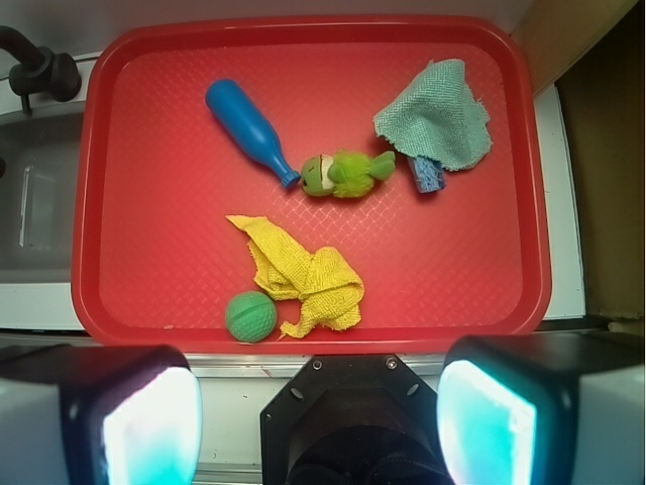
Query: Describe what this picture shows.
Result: A red tray seen from above holds a blue bottle, a green plush toy, a green ball, a yellow cloth, and a teal cloth partly covering a blue object, with a gripper at the bottom edge.
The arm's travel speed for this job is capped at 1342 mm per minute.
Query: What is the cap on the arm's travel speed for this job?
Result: The arm's travel speed is capped at 1342 mm per minute.
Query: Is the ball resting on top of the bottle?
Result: No, it is not.
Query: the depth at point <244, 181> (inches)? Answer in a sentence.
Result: The distance from the camera to point <244, 181> comes out to 12.2 in.
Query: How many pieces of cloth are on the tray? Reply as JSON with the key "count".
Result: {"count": 2}
